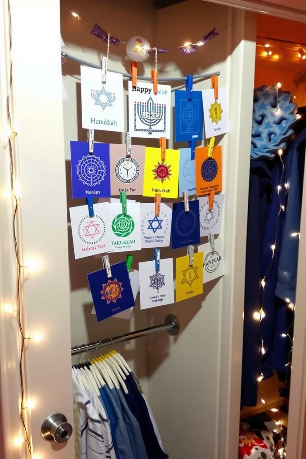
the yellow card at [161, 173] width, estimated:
0.08 metres
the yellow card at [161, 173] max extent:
0.12 metres
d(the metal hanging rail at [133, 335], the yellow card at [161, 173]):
0.46 metres
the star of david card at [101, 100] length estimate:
0.15 metres
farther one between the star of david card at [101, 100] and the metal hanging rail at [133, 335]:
the metal hanging rail
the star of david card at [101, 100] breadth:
0.10 metres
